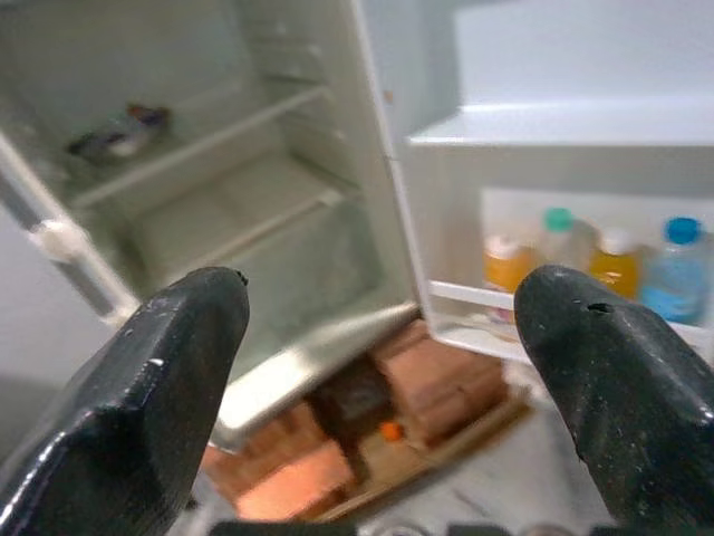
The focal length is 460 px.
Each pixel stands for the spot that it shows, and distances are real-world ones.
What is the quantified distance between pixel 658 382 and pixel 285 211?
66.7 cm

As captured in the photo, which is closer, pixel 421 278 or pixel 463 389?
pixel 421 278

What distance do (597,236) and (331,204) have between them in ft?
1.274

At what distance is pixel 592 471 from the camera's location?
0.078 metres

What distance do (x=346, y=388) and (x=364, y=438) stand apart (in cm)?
10.7

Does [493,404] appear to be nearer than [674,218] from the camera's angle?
No

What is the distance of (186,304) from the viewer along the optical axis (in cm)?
7.4

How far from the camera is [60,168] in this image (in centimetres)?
57.3

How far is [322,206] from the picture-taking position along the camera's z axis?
716mm

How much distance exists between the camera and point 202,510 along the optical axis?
86.9 centimetres

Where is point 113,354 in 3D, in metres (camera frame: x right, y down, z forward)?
(-0.035, 0.012, 0.063)

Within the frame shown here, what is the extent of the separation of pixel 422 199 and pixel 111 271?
0.391m

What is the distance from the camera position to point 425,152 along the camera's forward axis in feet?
1.660

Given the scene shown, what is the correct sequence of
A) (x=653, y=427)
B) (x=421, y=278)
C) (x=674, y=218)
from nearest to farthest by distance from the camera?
(x=653, y=427)
(x=674, y=218)
(x=421, y=278)

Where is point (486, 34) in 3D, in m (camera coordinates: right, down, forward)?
(0.126, -0.237, 0.455)

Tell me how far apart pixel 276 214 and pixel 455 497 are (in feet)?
1.933

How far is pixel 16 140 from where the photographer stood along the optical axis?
49.0 centimetres

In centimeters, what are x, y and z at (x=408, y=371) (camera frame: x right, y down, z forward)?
(8.1, 18.0, 78.8)

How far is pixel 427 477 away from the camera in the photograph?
0.835m

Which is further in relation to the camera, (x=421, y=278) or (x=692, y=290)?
(x=421, y=278)

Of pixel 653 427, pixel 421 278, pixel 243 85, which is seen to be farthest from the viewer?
pixel 243 85

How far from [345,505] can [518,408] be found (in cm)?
36.5

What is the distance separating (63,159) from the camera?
1.943 feet
